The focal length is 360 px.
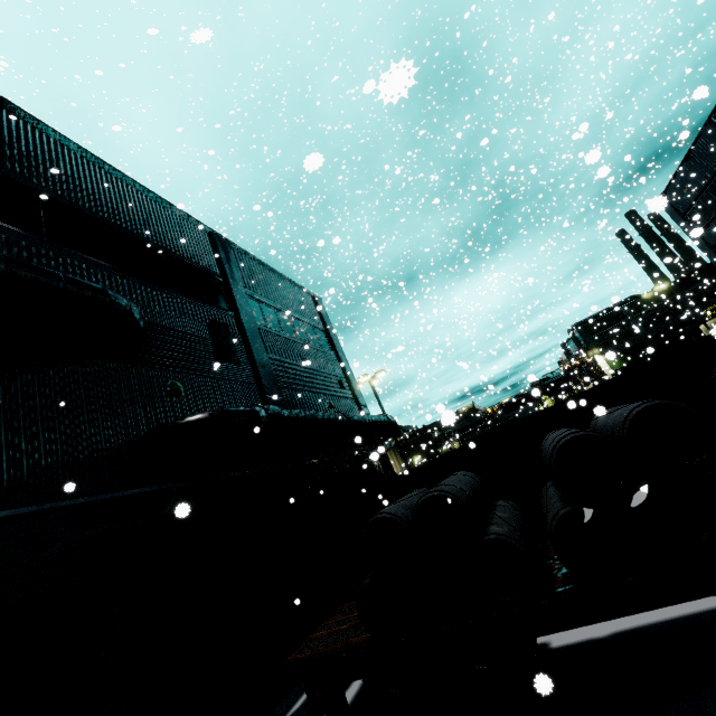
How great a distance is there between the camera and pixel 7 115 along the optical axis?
891cm

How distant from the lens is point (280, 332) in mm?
15883

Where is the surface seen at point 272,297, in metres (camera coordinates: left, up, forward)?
(4.08, 2.90, 17.05)

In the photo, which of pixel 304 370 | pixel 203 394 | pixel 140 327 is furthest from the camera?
pixel 304 370

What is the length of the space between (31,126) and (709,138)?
3392 cm

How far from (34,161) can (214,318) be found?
227 inches

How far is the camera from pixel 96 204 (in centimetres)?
1006

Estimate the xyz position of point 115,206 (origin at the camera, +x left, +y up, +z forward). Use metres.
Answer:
(7.24, 4.53, 10.70)

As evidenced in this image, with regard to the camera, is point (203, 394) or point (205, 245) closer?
point (203, 394)

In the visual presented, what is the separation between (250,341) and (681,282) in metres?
79.2

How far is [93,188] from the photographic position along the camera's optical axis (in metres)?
10.3

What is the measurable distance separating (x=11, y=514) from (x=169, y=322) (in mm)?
6035

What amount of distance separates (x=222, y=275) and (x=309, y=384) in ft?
18.7

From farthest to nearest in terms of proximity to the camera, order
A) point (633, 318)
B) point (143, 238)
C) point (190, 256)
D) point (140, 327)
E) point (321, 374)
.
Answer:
point (633, 318) > point (321, 374) > point (190, 256) > point (143, 238) > point (140, 327)

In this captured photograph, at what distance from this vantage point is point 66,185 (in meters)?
9.45

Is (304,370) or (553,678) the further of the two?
(304,370)

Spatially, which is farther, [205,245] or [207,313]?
[205,245]

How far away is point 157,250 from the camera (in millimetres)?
11375

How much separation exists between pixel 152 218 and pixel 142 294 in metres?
3.73

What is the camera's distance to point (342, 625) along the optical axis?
635 cm

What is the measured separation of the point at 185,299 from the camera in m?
11.3

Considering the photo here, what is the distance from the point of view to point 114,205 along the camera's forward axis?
10.7m

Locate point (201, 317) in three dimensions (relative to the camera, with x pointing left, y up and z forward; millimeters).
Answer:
(5064, 1325, 11617)
